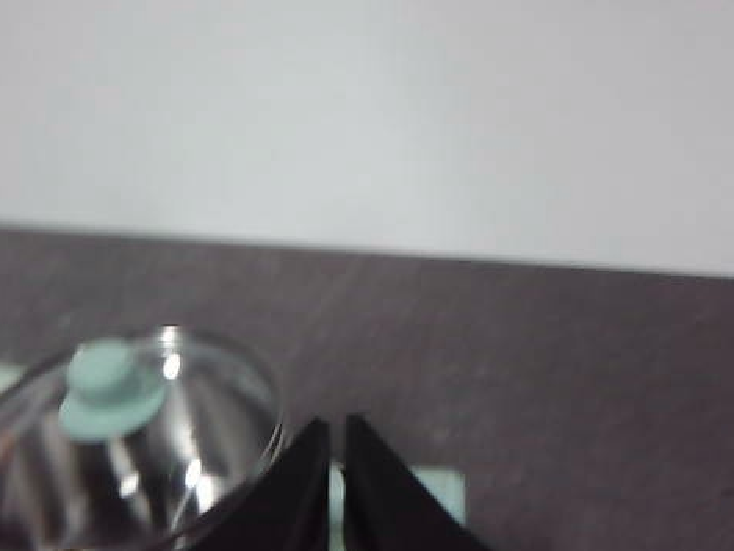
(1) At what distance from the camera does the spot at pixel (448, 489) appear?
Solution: 0.321 meters
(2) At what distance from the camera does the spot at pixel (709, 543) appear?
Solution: 0.433 meters
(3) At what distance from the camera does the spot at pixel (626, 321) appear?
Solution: 0.637 meters
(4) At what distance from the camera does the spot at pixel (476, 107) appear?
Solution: 0.690 meters
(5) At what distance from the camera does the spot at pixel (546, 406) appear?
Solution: 0.548 meters
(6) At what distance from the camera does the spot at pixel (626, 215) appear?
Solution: 0.698 meters
